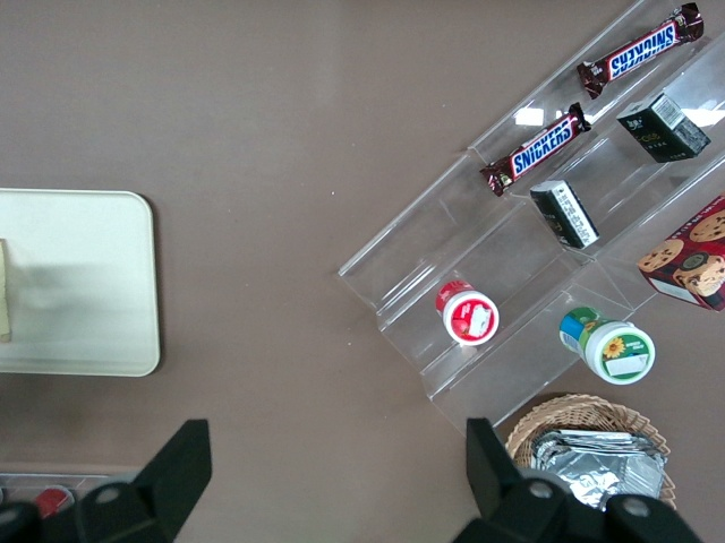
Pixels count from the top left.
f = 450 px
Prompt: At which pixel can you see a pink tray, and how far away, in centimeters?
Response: No pink tray in view

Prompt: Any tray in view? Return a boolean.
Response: True

